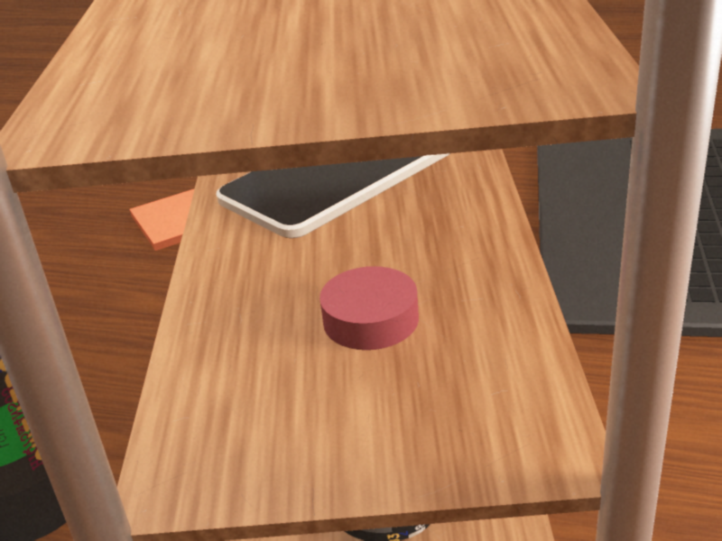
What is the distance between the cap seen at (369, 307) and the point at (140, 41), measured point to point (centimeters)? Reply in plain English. Between the cap seen at (369, 307) and the point at (140, 41), the distance is 15.2 cm.
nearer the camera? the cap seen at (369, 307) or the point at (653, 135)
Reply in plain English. Depth-wise, of the cap seen at (369, 307) and the point at (653, 135), the nearer is the point at (653, 135).
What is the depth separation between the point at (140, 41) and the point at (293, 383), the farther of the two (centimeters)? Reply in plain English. Depth-wise, the point at (293, 383) exceeds the point at (140, 41) by 6.5 cm.
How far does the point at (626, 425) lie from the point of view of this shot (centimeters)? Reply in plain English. In camera coordinates, the point at (626, 425) has a depth of 29.2 cm.
